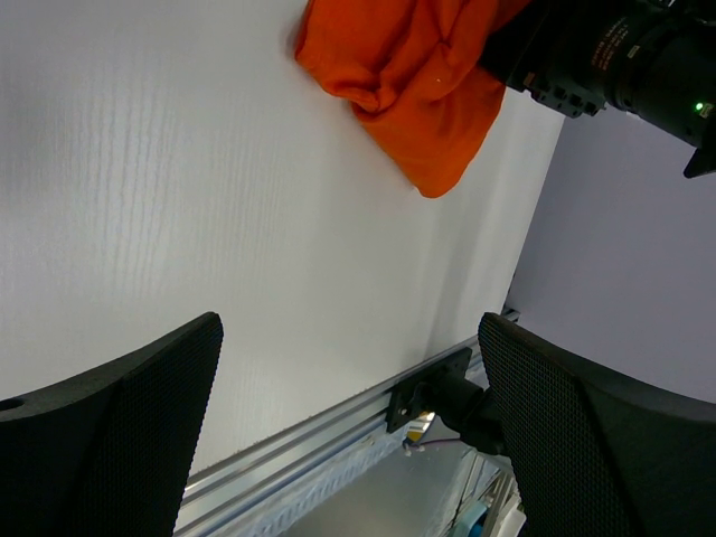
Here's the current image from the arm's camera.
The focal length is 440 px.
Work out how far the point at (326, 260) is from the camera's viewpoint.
I'd estimate 352 millimetres.
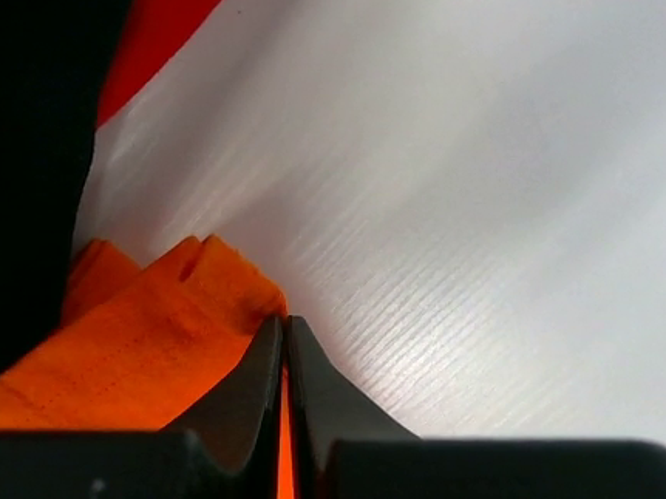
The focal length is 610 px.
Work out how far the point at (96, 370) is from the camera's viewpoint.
I'd estimate 154 millimetres.
